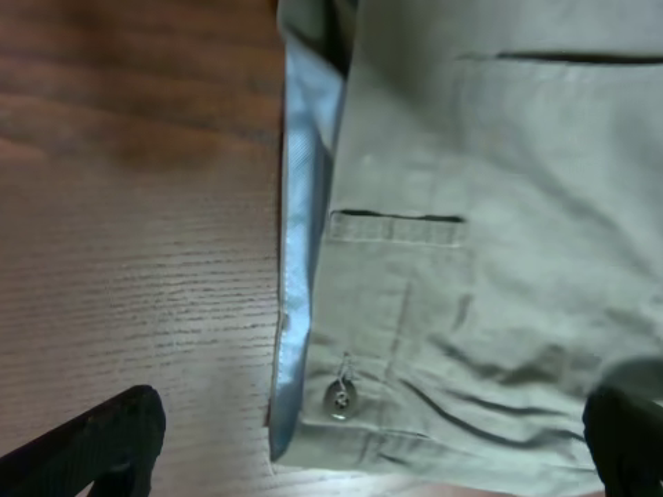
<question>Estimate the distance from the camera to the button.</question>
<answer>From the lens, the button is about 8.6 inches away.</answer>
<question>At which pixel can you see a welt pocket, and how far away, in inches?</question>
<answer>(x=399, y=222), 7.8 inches</answer>
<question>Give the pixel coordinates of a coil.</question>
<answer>No coil in view, so I can't say.</answer>
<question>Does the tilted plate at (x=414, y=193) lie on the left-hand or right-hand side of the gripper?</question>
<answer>The camera can't see the tilted plate from here.</answer>
